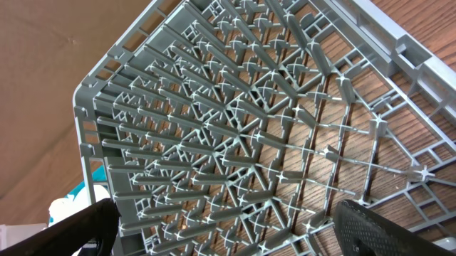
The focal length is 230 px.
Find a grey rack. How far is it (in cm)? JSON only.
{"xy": [160, 137], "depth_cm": 37.7}
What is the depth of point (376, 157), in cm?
26.7
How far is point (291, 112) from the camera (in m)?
0.327
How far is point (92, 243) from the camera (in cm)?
8.1
